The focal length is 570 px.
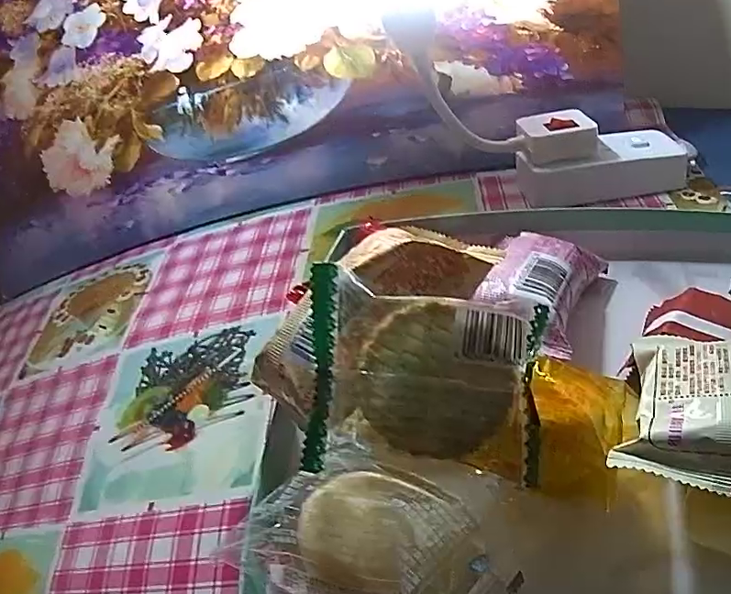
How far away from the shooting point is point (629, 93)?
487 mm

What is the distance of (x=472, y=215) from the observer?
1.038 feet

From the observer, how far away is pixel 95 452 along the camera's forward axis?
298 millimetres

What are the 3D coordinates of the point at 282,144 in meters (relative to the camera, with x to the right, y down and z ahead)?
(-0.069, -0.122, 0.435)

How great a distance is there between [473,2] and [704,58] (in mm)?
251

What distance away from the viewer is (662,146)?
0.355 m

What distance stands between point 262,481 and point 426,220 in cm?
17.6

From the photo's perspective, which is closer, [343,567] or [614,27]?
[343,567]

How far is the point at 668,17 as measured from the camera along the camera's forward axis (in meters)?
0.435

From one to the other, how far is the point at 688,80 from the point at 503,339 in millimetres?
456

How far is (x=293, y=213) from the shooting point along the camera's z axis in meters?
0.440

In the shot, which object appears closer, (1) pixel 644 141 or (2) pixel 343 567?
(2) pixel 343 567

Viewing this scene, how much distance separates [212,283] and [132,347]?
7.0 cm

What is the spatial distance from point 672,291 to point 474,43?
0.235 metres

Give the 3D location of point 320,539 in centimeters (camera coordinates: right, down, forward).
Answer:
(-1.6, 7.2, 16.1)

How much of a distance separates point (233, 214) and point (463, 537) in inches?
14.49

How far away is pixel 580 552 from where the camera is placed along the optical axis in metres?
0.179

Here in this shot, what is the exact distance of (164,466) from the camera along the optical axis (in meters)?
0.273

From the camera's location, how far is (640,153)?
34.9 centimetres

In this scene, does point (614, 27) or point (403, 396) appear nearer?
point (403, 396)

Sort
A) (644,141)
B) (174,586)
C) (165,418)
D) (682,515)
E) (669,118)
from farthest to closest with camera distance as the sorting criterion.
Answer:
(669,118) > (644,141) > (165,418) > (174,586) > (682,515)

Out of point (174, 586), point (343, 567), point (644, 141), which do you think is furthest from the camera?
point (644, 141)

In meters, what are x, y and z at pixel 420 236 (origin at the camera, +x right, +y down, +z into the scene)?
(0.021, -0.024, 0.228)
